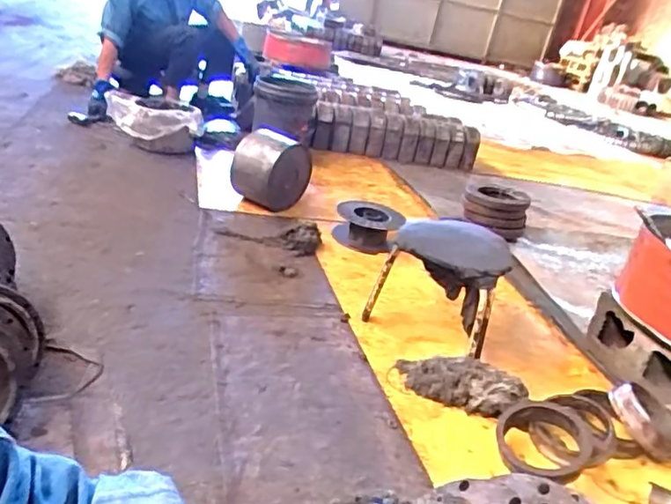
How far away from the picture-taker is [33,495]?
0.299 metres

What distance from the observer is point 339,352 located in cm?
144.8

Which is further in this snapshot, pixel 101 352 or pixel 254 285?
pixel 254 285

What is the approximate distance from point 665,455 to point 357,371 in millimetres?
649

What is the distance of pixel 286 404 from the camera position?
1.232 m

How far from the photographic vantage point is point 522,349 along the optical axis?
1.535 m

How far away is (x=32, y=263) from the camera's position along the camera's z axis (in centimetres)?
159.3

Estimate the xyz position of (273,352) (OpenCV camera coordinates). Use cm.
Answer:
(-14.4, 23.2, 137.2)

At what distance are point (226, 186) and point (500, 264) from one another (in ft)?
4.493

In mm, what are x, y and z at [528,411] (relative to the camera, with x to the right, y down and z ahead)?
(396, 325, 1209)

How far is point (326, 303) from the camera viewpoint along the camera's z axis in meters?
1.644

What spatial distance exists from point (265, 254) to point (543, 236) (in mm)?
1031

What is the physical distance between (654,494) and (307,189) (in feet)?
5.601

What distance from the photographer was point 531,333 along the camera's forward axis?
159.9 centimetres

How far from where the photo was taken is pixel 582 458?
3.681 feet

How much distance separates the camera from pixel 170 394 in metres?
1.179

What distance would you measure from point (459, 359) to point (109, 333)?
80.1 centimetres

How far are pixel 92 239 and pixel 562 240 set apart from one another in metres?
1.583

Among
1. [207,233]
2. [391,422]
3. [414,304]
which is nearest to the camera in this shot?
[391,422]

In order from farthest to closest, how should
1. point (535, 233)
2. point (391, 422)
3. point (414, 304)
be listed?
point (535, 233) → point (414, 304) → point (391, 422)

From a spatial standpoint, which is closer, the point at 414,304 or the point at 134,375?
the point at 134,375

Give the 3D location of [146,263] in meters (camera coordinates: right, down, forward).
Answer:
(-0.551, 0.032, 1.723)

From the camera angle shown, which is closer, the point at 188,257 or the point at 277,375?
the point at 277,375
